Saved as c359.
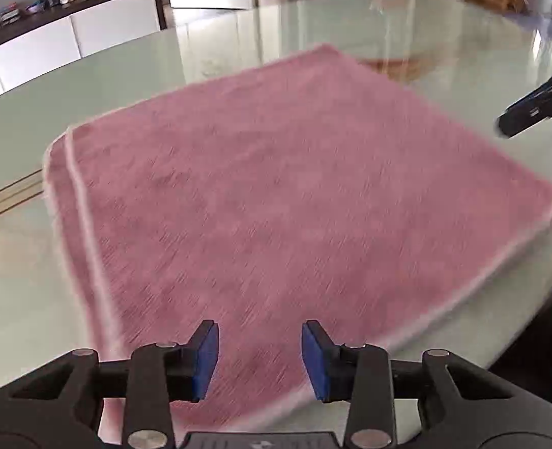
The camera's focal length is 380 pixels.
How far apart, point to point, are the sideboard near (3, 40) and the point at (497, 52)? About 72.3 in
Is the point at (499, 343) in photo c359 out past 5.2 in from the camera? Yes
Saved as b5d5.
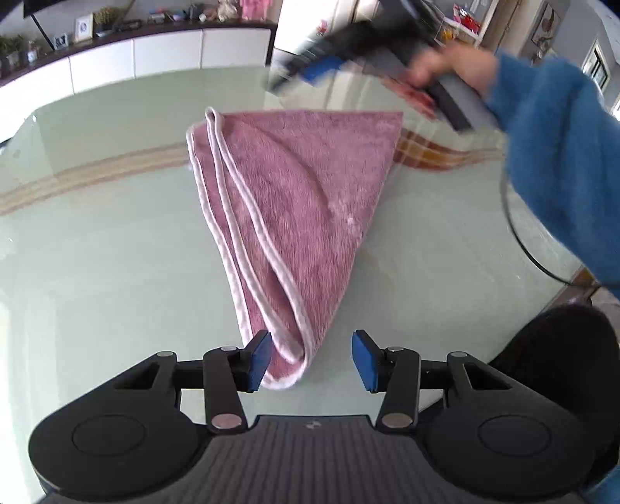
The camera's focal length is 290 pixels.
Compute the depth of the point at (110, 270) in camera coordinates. About 7.8 in
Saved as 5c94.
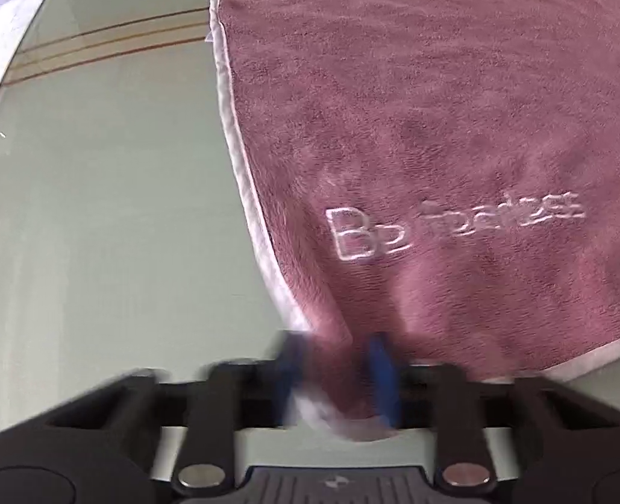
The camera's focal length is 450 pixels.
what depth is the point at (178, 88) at About 10.0 in
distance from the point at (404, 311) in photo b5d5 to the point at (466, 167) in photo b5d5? About 13.9 in
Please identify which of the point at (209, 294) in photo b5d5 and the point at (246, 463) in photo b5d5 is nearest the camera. The point at (246, 463) in photo b5d5
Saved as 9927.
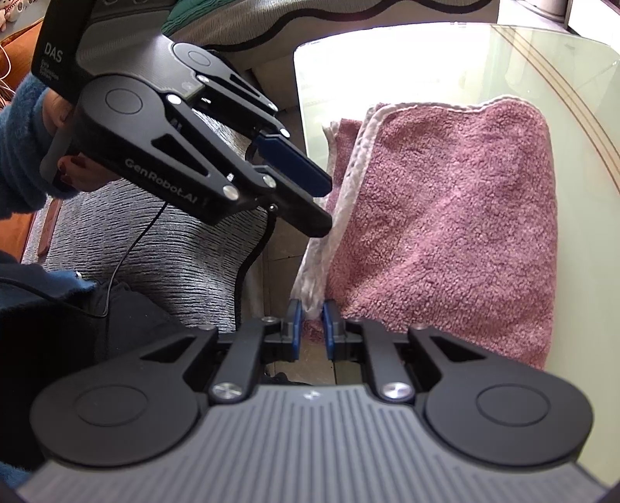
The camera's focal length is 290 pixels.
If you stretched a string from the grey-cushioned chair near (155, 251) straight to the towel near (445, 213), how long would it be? About 14.6 in
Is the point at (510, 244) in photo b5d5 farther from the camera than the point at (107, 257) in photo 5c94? Yes
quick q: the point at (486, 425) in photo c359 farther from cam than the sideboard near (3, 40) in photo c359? No
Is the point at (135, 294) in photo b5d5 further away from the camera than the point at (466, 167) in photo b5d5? No
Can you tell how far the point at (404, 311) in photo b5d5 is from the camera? About 9.4 in
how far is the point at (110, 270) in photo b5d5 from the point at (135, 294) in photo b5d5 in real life About 1.5 in
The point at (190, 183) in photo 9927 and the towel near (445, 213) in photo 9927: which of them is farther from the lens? The towel near (445, 213) in photo 9927
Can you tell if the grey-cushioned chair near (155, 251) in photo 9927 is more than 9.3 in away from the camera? Yes
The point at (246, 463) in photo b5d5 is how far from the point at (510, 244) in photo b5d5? About 16.5 in
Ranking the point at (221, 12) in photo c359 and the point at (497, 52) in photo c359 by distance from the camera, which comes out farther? The point at (221, 12) in photo c359
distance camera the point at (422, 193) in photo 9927 About 7.3 in
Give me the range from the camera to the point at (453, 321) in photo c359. About 9.6 in
